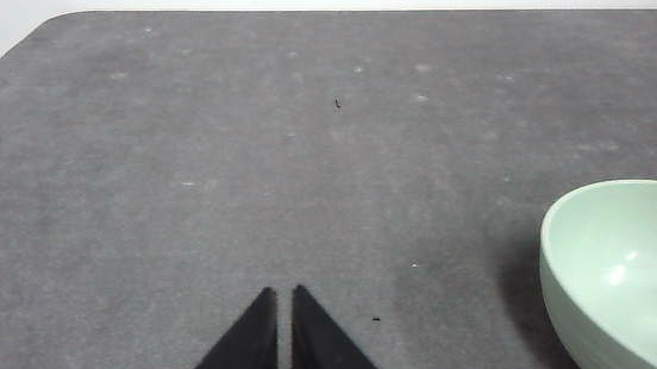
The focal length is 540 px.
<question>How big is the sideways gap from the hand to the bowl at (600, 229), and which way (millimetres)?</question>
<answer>Right 159mm.</answer>
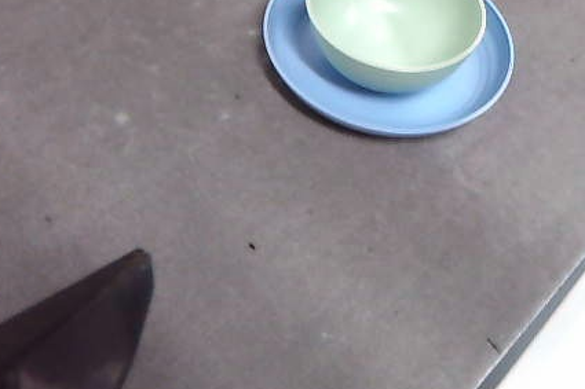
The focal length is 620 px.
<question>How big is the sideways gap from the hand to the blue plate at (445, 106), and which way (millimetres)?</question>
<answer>Right 44mm.</answer>
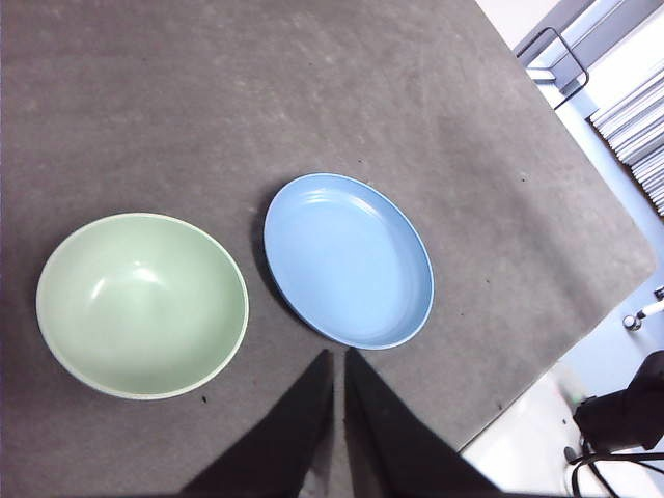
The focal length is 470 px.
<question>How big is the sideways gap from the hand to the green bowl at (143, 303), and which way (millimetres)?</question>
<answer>Left 156mm.</answer>
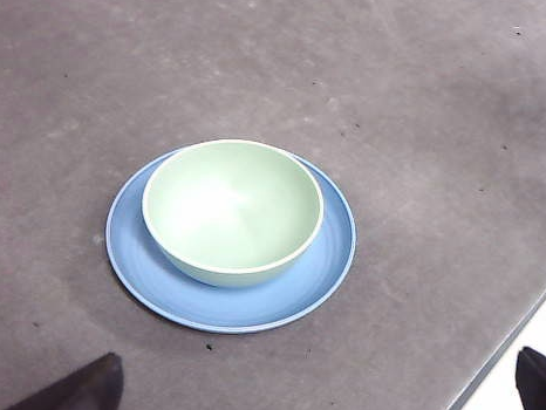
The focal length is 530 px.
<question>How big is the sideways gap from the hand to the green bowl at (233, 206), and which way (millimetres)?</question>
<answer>Left 79mm.</answer>
